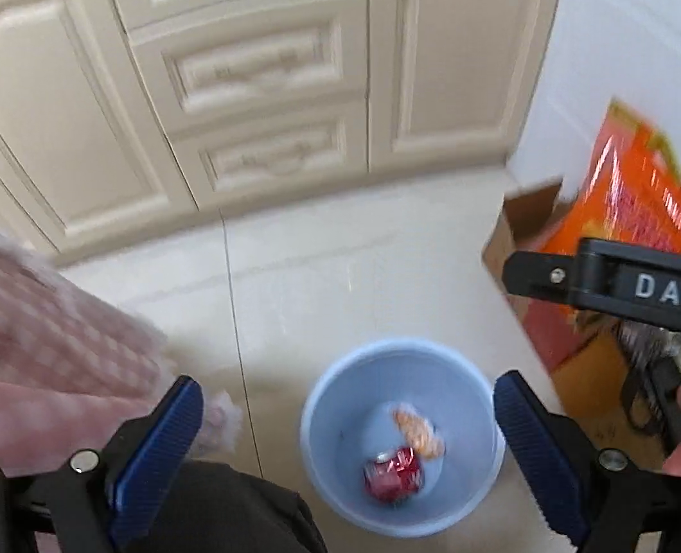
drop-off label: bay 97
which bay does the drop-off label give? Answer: The label says bay 97.
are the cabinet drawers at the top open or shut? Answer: shut
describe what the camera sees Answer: A gripper is over a light blue bin holding two crumpled items on a tiled floor, with cream cabinets behind, a cardboard box with an orange bag on the right and pink checked fabric on the left.
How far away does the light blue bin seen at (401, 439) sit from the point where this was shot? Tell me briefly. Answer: 63.3 centimetres, roughly.
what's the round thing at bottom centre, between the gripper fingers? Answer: light blue bin
